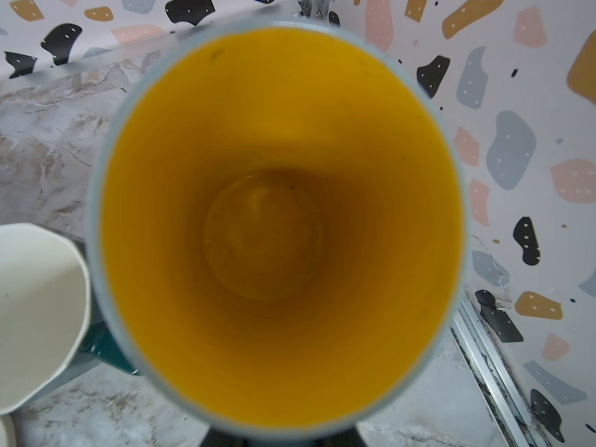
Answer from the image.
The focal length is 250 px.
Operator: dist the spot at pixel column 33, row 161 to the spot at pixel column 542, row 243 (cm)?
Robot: I'd say 48.1 centimetres.
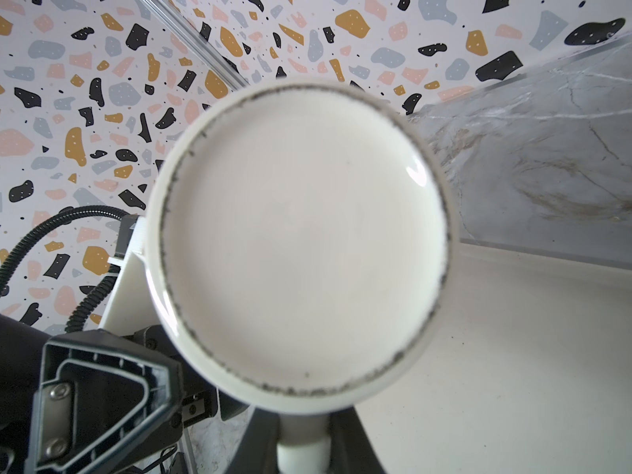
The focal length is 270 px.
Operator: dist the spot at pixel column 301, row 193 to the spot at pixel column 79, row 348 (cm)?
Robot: I'd say 12.9 centimetres.
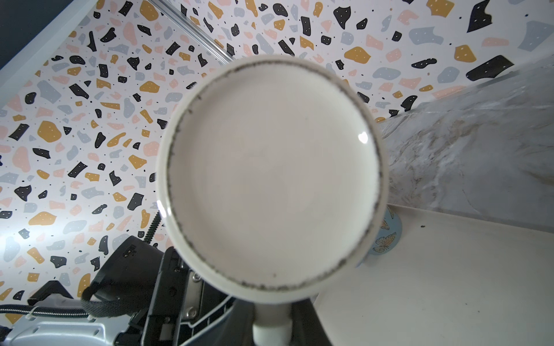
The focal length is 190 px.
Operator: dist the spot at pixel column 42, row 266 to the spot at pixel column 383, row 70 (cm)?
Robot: I'd say 108.5 centimetres.
